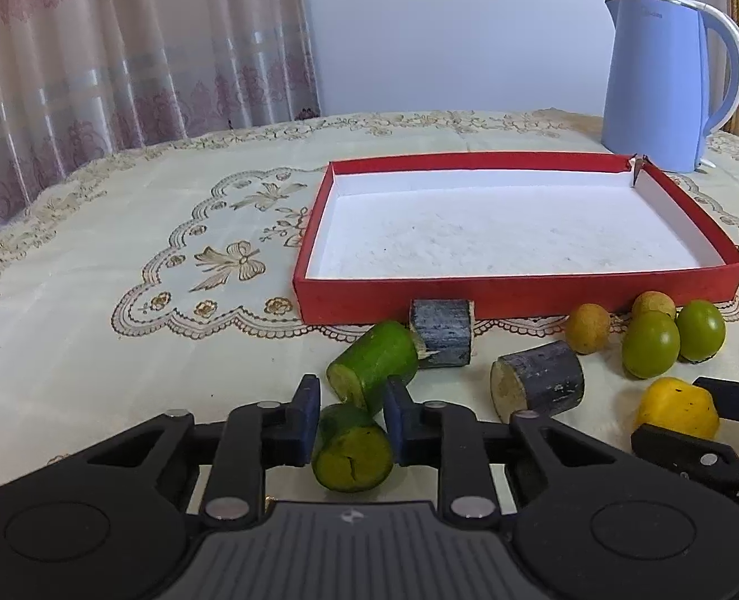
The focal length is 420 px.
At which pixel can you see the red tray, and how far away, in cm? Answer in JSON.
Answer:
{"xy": [466, 291], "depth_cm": 22.1}

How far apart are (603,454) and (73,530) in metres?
0.099

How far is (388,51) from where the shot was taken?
112.5 centimetres

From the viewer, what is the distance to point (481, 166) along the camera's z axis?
364 millimetres

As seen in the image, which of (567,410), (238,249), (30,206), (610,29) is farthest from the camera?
(610,29)

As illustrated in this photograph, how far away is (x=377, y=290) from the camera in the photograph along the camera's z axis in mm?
223

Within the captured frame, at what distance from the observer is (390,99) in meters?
1.223

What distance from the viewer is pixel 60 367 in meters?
0.226

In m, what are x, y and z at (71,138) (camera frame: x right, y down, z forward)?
(-0.667, -0.357, 0.712)

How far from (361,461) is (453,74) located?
1.242m

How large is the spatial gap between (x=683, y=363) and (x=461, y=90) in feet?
3.799

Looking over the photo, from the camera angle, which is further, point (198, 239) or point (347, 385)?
point (198, 239)

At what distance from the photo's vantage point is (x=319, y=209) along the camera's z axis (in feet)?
1.011

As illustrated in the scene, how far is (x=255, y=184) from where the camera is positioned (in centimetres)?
43.6

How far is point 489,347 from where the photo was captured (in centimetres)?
22.3

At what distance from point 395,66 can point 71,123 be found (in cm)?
93.5

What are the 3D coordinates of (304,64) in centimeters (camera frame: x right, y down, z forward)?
(-21.0, -77.9, 121.9)

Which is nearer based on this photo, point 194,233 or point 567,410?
point 567,410

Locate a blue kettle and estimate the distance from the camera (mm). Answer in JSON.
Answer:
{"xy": [657, 86], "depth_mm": 369}
